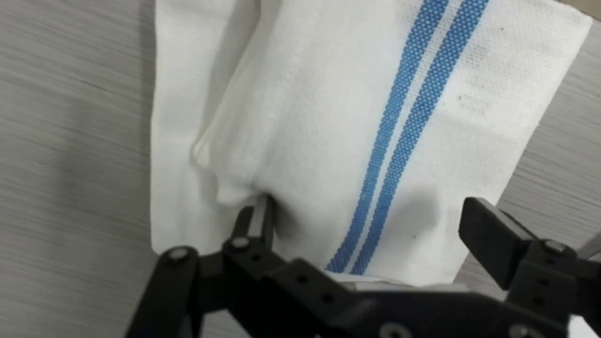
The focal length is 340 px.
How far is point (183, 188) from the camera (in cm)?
17.0
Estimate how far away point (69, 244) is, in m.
0.186
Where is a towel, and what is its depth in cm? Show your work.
Location: (353, 107)
Endpoints: (151, 142), (526, 142)
Apparent size = 526 − 151 = 375 px
Physical size ≈ 18.1 cm
Depth = focal length × physical size ÷ apparent size = 340 × 18.1 ÷ 375 = 16.4 cm
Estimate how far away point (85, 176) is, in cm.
17.5
